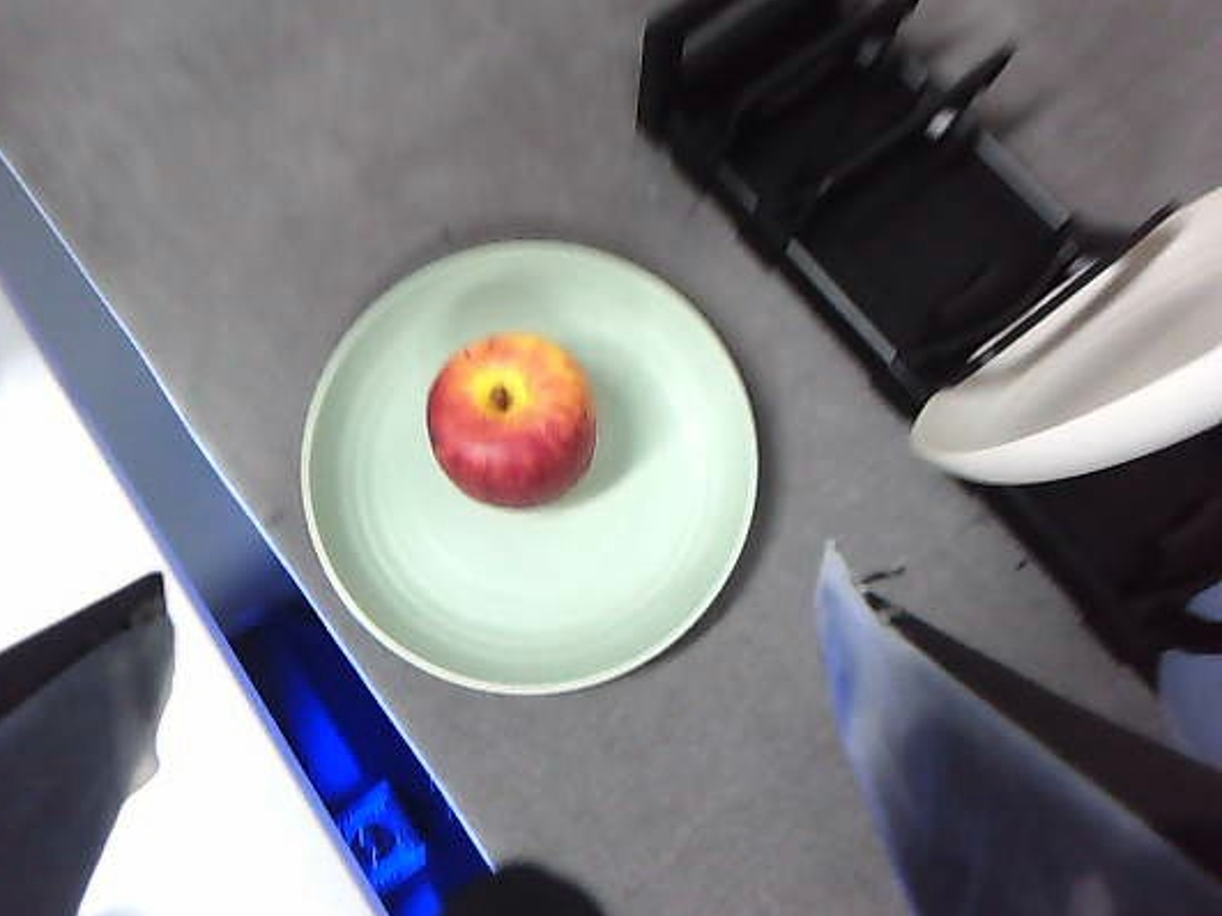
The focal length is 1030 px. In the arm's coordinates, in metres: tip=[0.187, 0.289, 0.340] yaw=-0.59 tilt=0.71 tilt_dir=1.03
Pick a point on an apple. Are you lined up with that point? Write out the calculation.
Apple: pixel (514, 426)
Going straight down, the gripper lands at: (526, 716)
Error right in the image ~ -0.004 m
Error up in the image ~ 0.107 m
Image right, in the arm's axes = (cos(yaw), sin(yaw)) = (cos(-0.59), sin(-0.59)) = (0.831, -0.556)
Image up, in the arm's axes = (-sin(yaw), cos(yaw)) = (0.556, 0.831)
Move = error right * image right + error up * image up = -0.004 * (0.831, -0.556) + 0.107 * (0.556, 0.831) = (0.056, 0.091) m
Goal = tip + move = (0.187, 0.289) + (0.056, 0.091) = (0.243, 0.380) m
Length of the move = sqrt(0.056**2 + 0.091**2) = 0.107 m
Lined up (within 0.02 m)? 0.107 >= 0.02, so no
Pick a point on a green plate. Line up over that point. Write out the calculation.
Green plate: pixel (548, 599)
Going straight down, the gripper lands at: (526, 716)
Error right in the image ~ 0.010 m
Error up in the image ~ 0.049 m
Image right, in the arm's axes = (cos(yaw), sin(yaw)) = (cos(-0.59), sin(-0.59)) = (0.831, -0.556)
Image up, in the arm's axes = (-sin(yaw), cos(yaw)) = (0.556, 0.831)
Move = error right * image right + error up * image up = 0.010 * (0.831, -0.556) + 0.049 * (0.556, 0.831) = (0.036, 0.035) m
Goal = tip + move = (0.187, 0.289) + (0.036, 0.035) = (0.223, 0.324) m
Length of the move = sqrt(0.036**2 + 0.035**2) = 0.050 m
Lined up before moving (within 0.02 m)? 0.050 >= 0.02, so no
